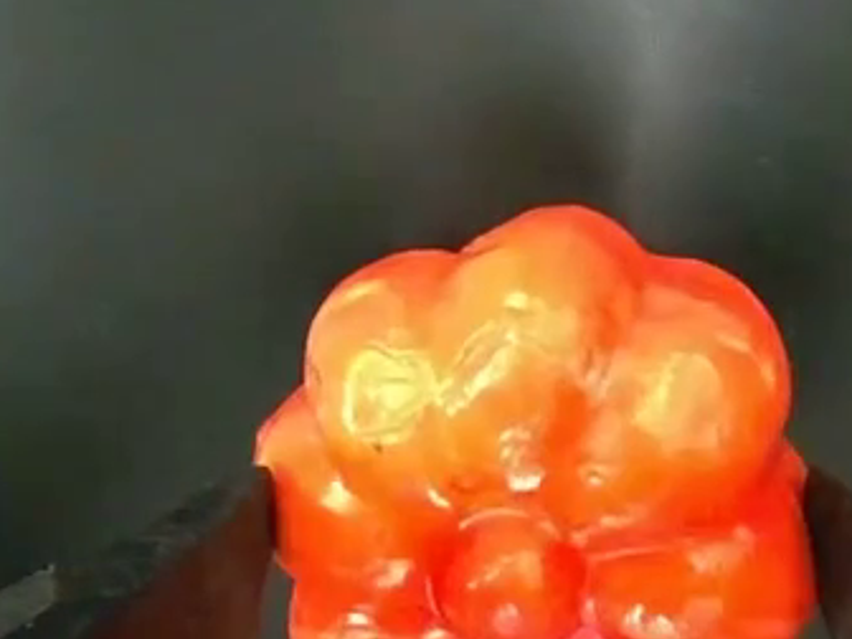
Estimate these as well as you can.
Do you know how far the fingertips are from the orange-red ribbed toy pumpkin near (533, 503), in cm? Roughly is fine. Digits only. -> 1
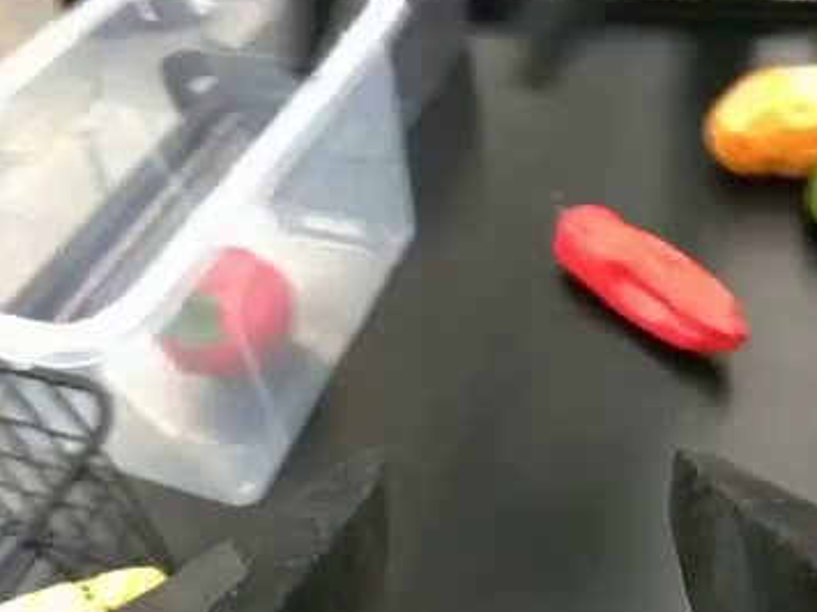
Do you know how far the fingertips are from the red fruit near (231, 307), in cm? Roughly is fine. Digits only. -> 22
